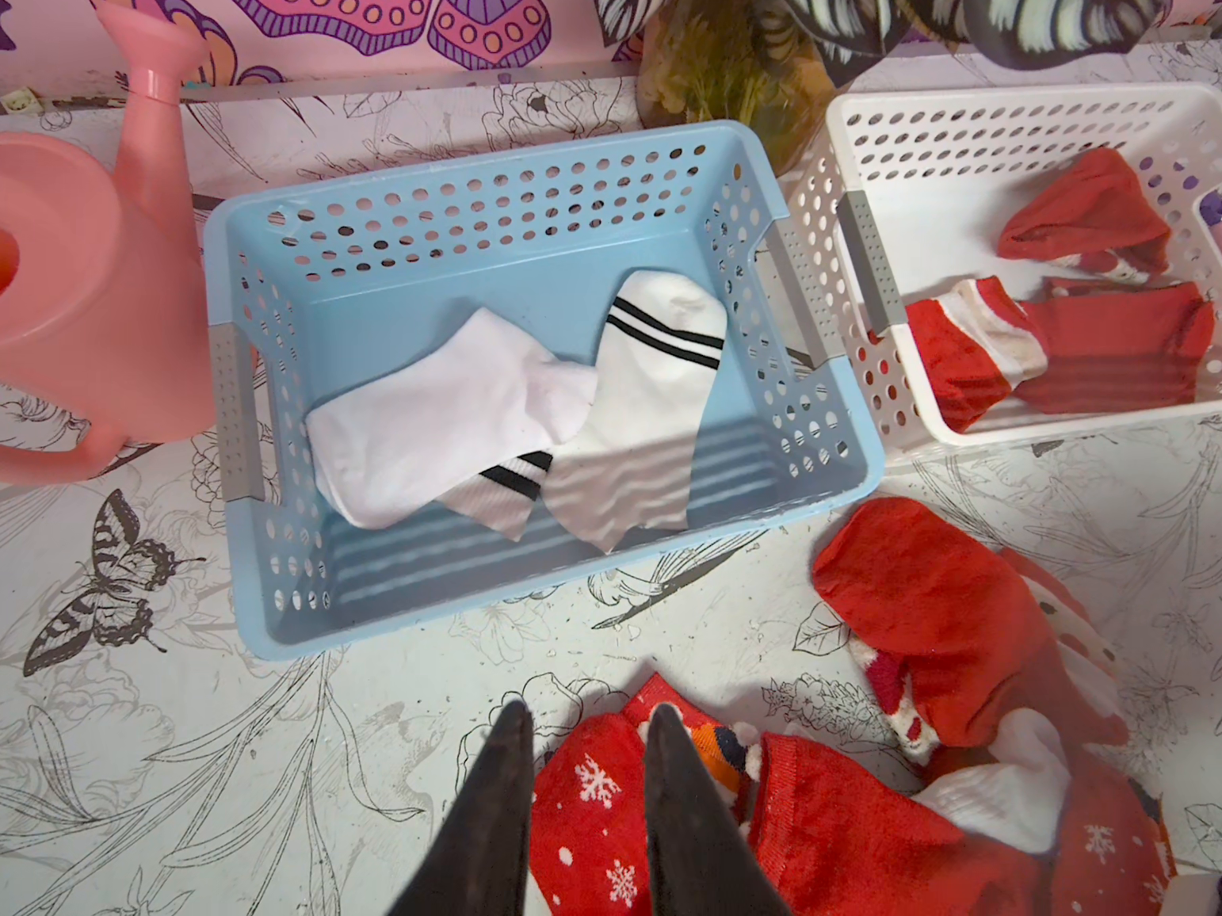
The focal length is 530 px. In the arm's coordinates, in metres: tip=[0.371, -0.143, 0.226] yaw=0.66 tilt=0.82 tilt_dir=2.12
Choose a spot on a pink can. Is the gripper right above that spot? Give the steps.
Pink can: at (21, 295)
Where the gripper would land: (550, 665)
Error right in the image: about -0.210 m
Error up in the image: about 0.130 m
Image right, in the arm's axes = (cos(yaw), sin(yaw)) = (cos(0.66), sin(0.66)) = (0.790, 0.613)
Image up, in the arm's axes = (-sin(yaw), cos(yaw)) = (-0.613, 0.790)
Move = error right * image right + error up * image up = -0.210 * (0.790, 0.613) + 0.130 * (-0.613, 0.790) = (-0.246, -0.026) m
New position = tip + move = (0.371, -0.143) + (-0.246, -0.026) = (0.125, -0.169) m
Distance to move = sqrt((-0.246)^2 + (-0.026)^2) = 0.247 m
Lined up (within 0.02 m)? 0.247 >= 0.02, so no
